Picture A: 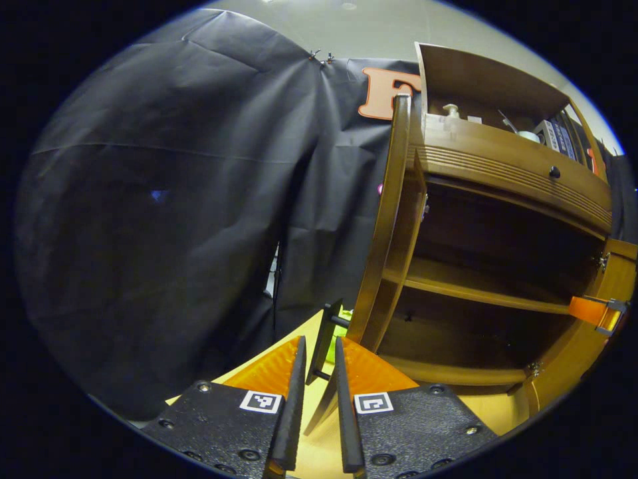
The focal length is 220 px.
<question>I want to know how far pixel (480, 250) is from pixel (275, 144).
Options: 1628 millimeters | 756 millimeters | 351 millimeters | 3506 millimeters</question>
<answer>756 millimeters</answer>
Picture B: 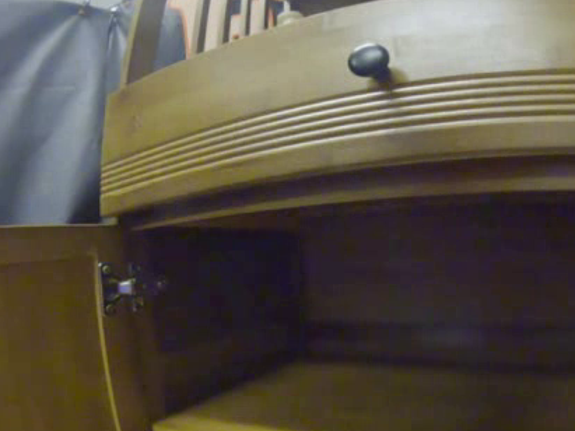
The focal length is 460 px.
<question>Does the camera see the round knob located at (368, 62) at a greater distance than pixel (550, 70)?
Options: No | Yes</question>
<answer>Yes</answer>
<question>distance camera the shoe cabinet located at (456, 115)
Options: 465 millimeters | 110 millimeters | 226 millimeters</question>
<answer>226 millimeters</answer>
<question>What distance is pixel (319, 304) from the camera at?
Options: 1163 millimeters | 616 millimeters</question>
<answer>616 millimeters</answer>
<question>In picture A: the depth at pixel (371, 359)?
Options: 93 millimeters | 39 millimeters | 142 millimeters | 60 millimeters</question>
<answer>93 millimeters</answer>
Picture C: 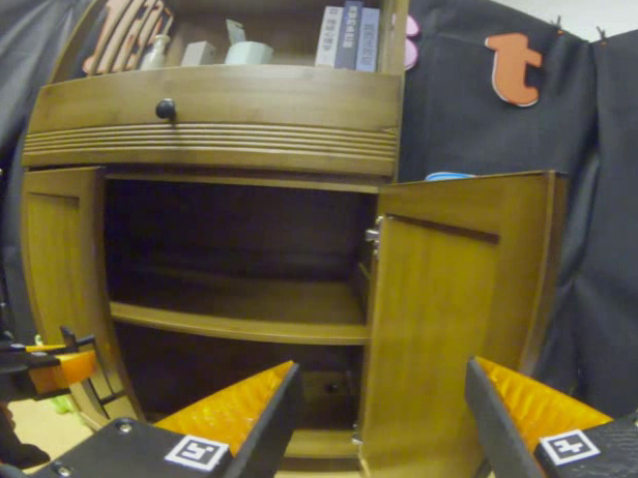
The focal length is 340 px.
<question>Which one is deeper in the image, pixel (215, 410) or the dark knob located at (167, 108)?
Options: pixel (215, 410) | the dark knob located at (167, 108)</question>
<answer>the dark knob located at (167, 108)</answer>
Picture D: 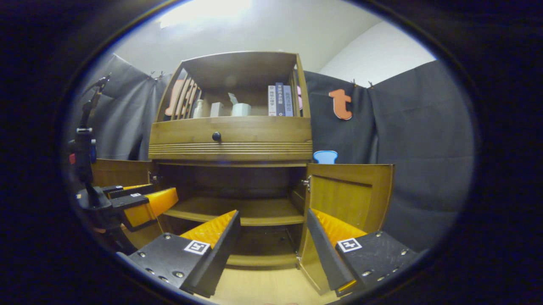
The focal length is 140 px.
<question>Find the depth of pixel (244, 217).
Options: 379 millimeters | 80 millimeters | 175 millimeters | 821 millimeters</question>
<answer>379 millimeters</answer>
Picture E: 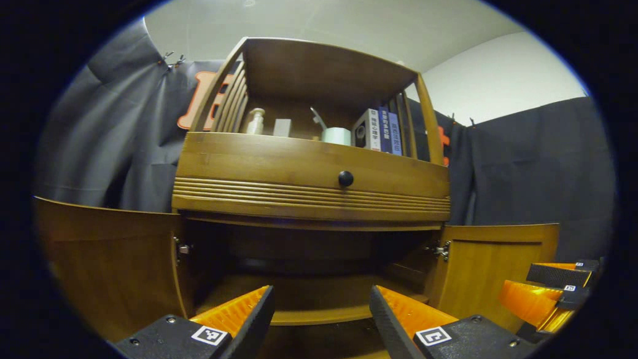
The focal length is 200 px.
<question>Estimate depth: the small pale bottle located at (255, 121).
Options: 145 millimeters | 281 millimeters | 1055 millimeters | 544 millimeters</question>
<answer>544 millimeters</answer>
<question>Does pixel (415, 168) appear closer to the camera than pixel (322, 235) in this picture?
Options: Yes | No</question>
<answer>Yes</answer>
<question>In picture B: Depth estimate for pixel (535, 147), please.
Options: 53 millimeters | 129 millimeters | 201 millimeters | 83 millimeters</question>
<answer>201 millimeters</answer>
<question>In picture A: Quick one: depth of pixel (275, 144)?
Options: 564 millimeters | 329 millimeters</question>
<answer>564 millimeters</answer>
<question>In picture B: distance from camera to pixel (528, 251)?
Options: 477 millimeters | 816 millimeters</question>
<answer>477 millimeters</answer>
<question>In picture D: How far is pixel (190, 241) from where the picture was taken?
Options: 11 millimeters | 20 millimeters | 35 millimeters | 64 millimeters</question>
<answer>64 millimeters</answer>
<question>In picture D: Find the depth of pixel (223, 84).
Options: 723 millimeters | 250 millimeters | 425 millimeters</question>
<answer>723 millimeters</answer>
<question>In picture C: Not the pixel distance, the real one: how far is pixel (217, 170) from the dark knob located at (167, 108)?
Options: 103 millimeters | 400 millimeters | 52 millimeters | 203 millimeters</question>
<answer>103 millimeters</answer>
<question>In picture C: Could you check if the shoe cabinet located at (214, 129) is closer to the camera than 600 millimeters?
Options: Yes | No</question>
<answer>Yes</answer>
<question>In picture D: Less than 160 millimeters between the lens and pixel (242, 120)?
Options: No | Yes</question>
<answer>No</answer>
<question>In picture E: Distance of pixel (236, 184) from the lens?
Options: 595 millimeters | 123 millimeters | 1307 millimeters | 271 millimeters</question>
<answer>271 millimeters</answer>
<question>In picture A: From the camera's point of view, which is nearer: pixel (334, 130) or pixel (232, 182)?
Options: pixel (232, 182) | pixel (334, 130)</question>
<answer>pixel (232, 182)</answer>
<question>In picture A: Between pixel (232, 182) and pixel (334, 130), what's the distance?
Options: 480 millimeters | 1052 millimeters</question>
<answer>480 millimeters</answer>
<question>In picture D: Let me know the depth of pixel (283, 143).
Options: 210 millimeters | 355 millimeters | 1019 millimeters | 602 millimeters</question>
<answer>355 millimeters</answer>
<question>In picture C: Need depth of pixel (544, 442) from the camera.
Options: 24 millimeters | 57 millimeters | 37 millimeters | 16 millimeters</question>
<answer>57 millimeters</answer>
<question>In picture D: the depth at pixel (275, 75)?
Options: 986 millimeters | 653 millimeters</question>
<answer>653 millimeters</answer>
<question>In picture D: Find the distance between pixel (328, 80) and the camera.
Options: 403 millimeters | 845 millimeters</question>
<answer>845 millimeters</answer>
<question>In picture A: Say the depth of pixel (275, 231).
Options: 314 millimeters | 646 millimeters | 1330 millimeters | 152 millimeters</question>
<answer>646 millimeters</answer>
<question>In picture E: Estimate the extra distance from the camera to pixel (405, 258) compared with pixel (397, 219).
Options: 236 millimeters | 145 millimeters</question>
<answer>145 millimeters</answer>
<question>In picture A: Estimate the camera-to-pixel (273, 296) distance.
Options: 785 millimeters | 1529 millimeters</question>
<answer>785 millimeters</answer>
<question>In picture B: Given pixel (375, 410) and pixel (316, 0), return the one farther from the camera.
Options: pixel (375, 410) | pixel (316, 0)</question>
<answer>pixel (316, 0)</answer>
